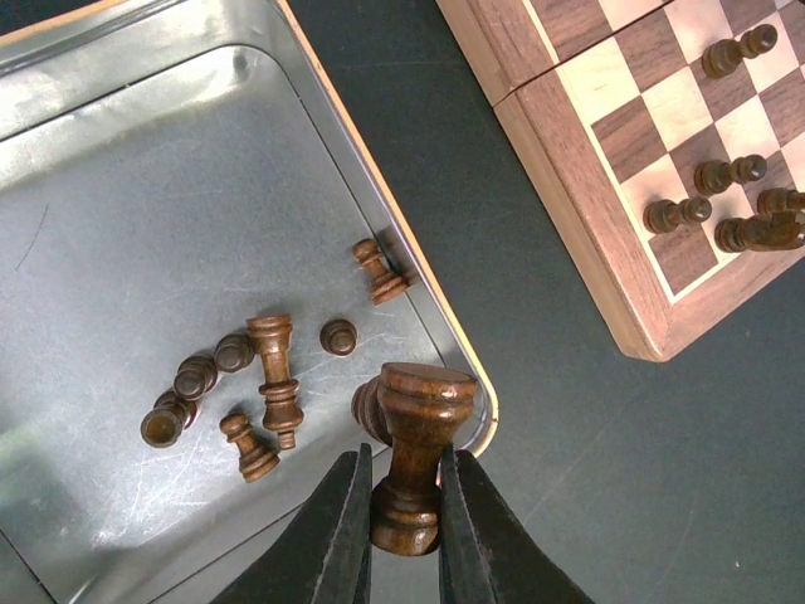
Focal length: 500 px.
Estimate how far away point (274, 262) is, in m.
0.206
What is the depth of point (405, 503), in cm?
7.2
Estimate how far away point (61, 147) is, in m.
0.185
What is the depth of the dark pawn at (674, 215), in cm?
20.5
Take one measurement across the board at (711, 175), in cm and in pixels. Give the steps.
True size ≈ 14.2 cm
Endpoints: (631, 24), (768, 282)
Size in the image = √((768 - 631)² + (282 - 24)²) = 292 px
